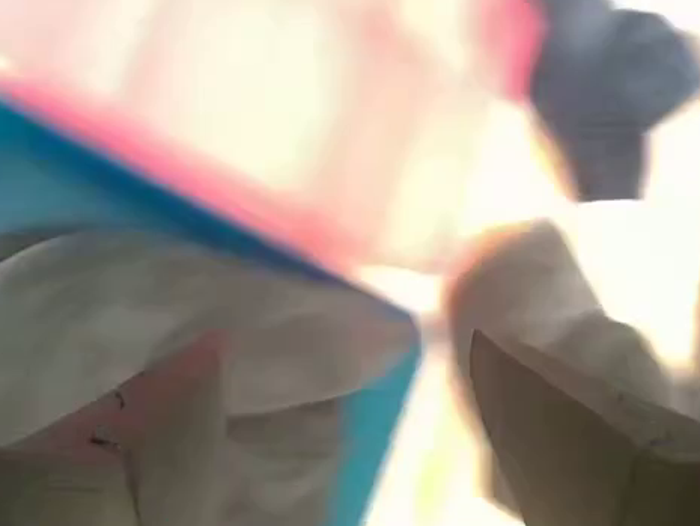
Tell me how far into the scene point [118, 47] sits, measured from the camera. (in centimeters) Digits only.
26.1
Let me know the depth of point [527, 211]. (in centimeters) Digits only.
39.7
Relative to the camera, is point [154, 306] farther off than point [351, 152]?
no
